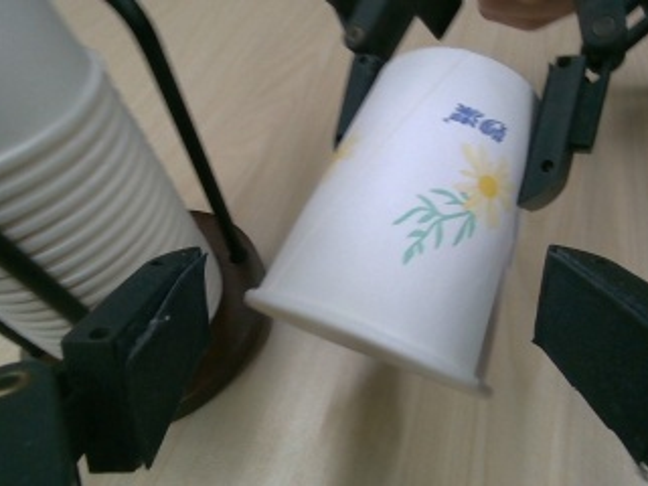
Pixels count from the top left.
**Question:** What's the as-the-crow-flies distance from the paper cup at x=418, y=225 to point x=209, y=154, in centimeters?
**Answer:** 21.0

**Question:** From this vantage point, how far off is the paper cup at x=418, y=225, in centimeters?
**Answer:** 9.3

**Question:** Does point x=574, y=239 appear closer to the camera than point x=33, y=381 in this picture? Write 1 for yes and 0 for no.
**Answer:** 0

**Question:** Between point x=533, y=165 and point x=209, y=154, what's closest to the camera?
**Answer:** point x=533, y=165

